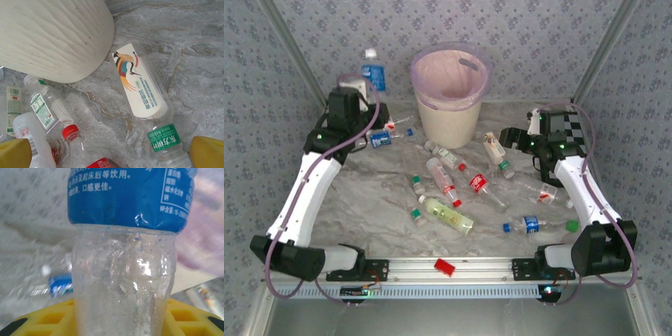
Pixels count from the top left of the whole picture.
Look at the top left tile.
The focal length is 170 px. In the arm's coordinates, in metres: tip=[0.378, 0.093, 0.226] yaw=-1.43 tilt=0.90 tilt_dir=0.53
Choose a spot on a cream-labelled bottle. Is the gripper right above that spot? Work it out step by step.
Cream-labelled bottle: pixel (141, 85)
Going straight down, the gripper lands at: (162, 145)
Offset right in the picture ≈ -0.016 m
Offset up in the picture ≈ 0.081 m
Picture right, in the arm's axes = (cos(yaw), sin(yaw)) = (cos(-1.43), sin(-1.43)) = (0.140, -0.990)
Picture up, in the arm's axes = (-sin(yaw), cos(yaw)) = (0.990, 0.140)
Move = offset right * picture right + offset up * picture up = -0.016 * (0.140, -0.990) + 0.081 * (0.990, 0.140) = (0.078, 0.027) m
Goal = tip + move = (0.378, 0.093) + (0.078, 0.027) = (0.456, 0.120) m
Length of the move = sqrt(0.078^2 + 0.027^2) = 0.083 m
Lined up (within 0.02 m)? 0.083 >= 0.02, so no
